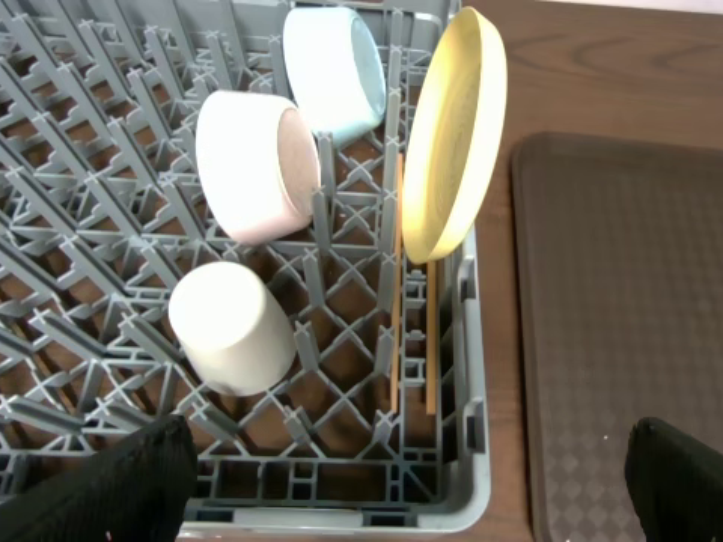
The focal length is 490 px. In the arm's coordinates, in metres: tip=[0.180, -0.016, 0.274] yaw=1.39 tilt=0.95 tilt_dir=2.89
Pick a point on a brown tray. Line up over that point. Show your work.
Brown tray: at (689, 331)
Going straight down, the gripper lands at: (365, 507)
Error right in the picture ≈ 0.280 m
Error up in the picture ≈ 0.143 m
Picture right, in the arm's axes = (cos(yaw), sin(yaw)) = (cos(1.39), sin(1.39)) = (0.180, 0.984)
Picture up, in the arm's axes = (-sin(yaw), cos(yaw)) = (-0.984, 0.180)
Move = error right * picture right + error up * picture up = 0.280 * (0.180, 0.984) + 0.143 * (-0.984, 0.180) = (-0.090, 0.301) m
New position = tip + move = (0.180, -0.016) + (-0.090, 0.301) = (0.090, 0.285) m
Length of the move = sqrt((-0.090)^2 + 0.301^2) = 0.314 m
Already lined up (within 0.02 m)? 0.314 >= 0.02, so no
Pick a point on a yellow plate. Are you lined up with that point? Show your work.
Yellow plate: at (460, 112)
Going straight down, the gripper lands at: (365, 507)
Error right in the picture ≈ 0.059 m
Error up in the picture ≈ 0.281 m
Picture right, in the arm's axes = (cos(yaw), sin(yaw)) = (cos(1.39), sin(1.39)) = (0.180, 0.984)
Picture up, in the arm's axes = (-sin(yaw), cos(yaw)) = (-0.984, 0.180)
Move = error right * picture right + error up * picture up = 0.059 * (0.180, 0.984) + 0.281 * (-0.984, 0.180) = (-0.266, 0.109) m
New position = tip + move = (0.180, -0.016) + (-0.266, 0.109) = (-0.086, 0.093) m
Length of the move = sqrt((-0.266)^2 + 0.109^2) = 0.287 m
Lined up (within 0.02 m)? 0.287 >= 0.02, so no
